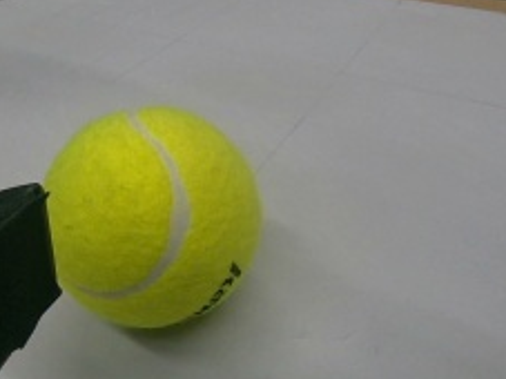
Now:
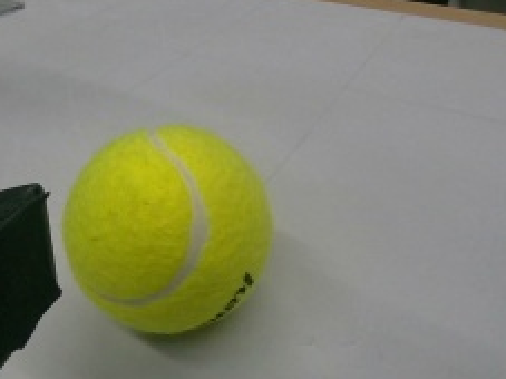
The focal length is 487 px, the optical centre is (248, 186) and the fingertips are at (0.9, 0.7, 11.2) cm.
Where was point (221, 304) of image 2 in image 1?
[206, 296]
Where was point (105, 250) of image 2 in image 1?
[80, 239]
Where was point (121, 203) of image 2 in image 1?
[96, 189]
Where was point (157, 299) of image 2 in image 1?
[136, 292]
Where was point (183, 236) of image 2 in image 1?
[163, 223]
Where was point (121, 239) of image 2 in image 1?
[96, 227]
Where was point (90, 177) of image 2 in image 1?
[65, 161]
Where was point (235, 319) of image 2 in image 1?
[222, 312]
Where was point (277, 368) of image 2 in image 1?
[267, 364]
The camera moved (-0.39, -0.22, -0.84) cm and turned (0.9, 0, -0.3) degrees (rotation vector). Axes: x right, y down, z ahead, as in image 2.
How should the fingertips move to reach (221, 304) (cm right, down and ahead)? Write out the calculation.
Same point in image 1: (206, 296)
Lens distortion: small
With the camera's turn undone = (206, 296) rotated by (-0.9, 0, 0.3) degrees = (205, 304)
Parallax in x = 205 - 221 = -16 px
Pixels from centre = 205 - 248 = -43 px
Depth = (focal length × move right - pixels from centre × move ahead) / parallax = (487 × (-0.39) - (-43) × (-0.84)) / (-16) = (-189.93 - 36.12) / (-16) = -226.05 / (-16) = 14.1 cm
Right of the camera = (x - centre x) × depth / focal length = (221 - 248) × 14.1 / 487 = -0.8 cm
Down from the camera = (y - centre y) × depth / focal length = (304 - 186) × 14.1 / 487 = 3.4 cm
Offset = (right, down, depth) - fingertips = (-0.8, 3.4, 14.1) - (0.9, 0.7, 11.2) = (-1.7, 2.7, 2.9) cm
Is that point where the fingertips would close? no
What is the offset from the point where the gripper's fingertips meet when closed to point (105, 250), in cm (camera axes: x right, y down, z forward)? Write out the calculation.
Same point in image 1: (80, 239)
Lens distortion: small
With the camera's turn undone = (80, 239) rotated by (-0.9, 0, 0.3) degrees = (79, 246)
Parallax in x = 79 - 105 = -26 px
Pixels from centre = 79 - 248 = -169 px
Depth = (focal length × move right - pixels from centre × move ahead) / parallax = (487 × (-0.39) - (-169) × (-0.84)) / (-26) = (-189.93 - 141.96) / (-26) = -331.89 / (-26) = 12.8 cm
Right of the camera = (x - centre x) × depth / focal length = (105 - 248) × 12.8 / 487 = -3.8 cm
Down from the camera = (y - centre y) × depth / focal length = (250 - 186) × 12.8 / 487 = 1.7 cm
Offset = (right, down, depth) - fingertips = (-3.8, 1.7, 12.8) - (0.9, 0.7, 11.2) = (-4.7, 1.0, 1.6) cm
Is that point where the fingertips would close? maybe
